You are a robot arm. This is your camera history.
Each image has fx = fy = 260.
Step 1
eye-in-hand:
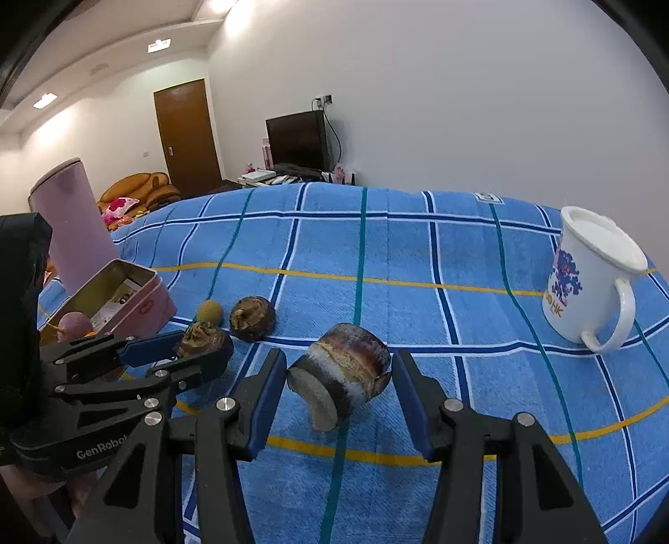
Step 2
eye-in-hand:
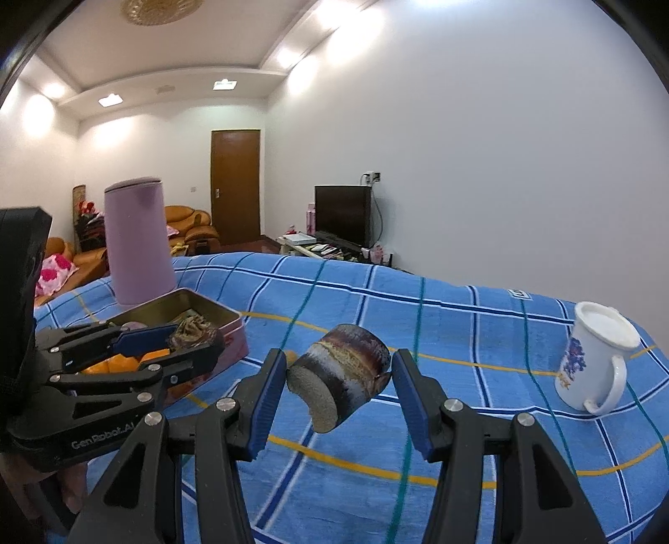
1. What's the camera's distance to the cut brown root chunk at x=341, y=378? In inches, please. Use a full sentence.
The camera sees the cut brown root chunk at x=341, y=378 at a depth of 4.1 inches.
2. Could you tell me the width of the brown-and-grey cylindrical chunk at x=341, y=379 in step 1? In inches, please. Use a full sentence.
The true width of the brown-and-grey cylindrical chunk at x=341, y=379 in step 1 is 1.8 inches.
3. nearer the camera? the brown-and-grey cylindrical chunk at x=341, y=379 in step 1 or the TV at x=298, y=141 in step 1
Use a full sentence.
Of the brown-and-grey cylindrical chunk at x=341, y=379 in step 1 and the TV at x=298, y=141 in step 1, the camera is closer to the brown-and-grey cylindrical chunk.
